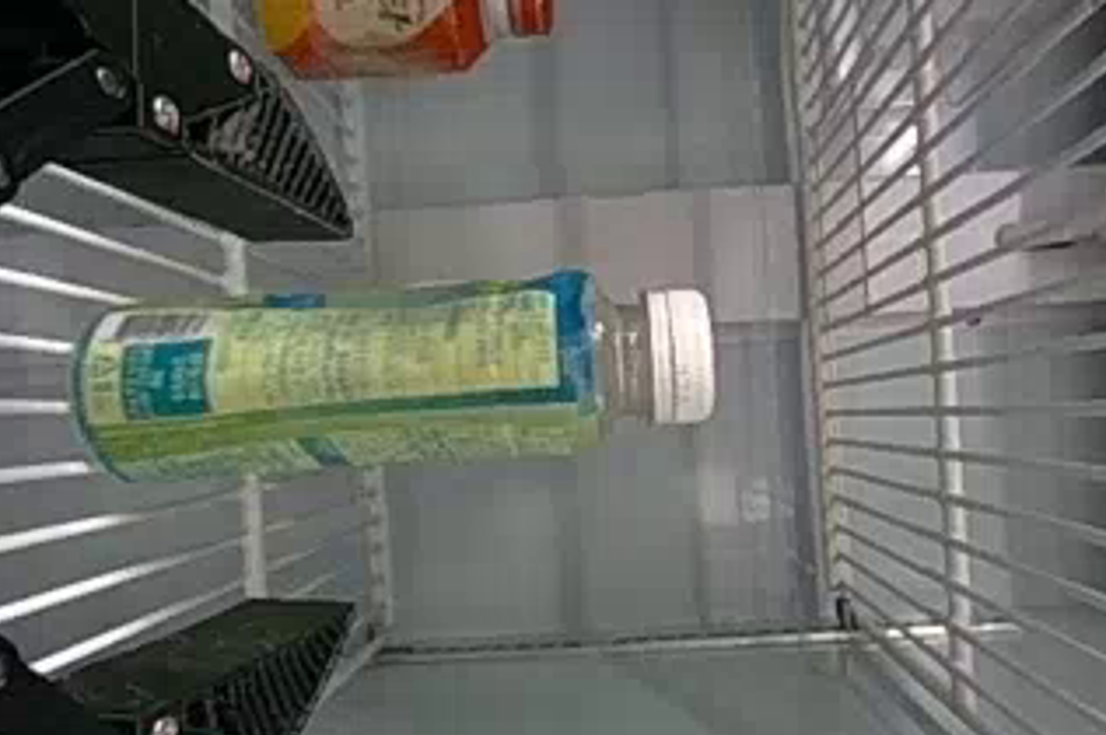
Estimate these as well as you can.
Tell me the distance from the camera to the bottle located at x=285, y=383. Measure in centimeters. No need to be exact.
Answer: 21 centimetres
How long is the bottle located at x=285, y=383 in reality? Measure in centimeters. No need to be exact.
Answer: 18 centimetres
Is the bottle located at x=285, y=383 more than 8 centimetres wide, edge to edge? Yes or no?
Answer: no
